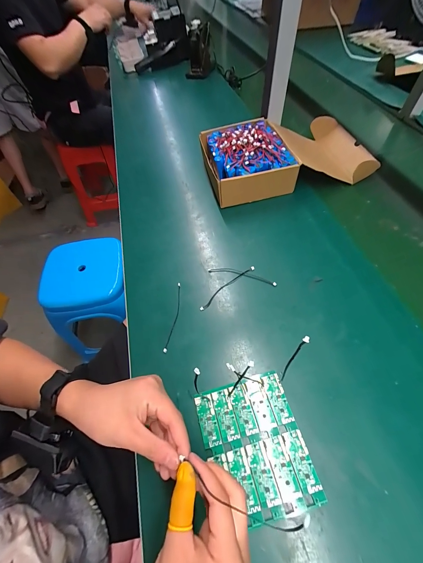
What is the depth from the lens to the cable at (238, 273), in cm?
45.7
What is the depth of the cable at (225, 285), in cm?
44.5
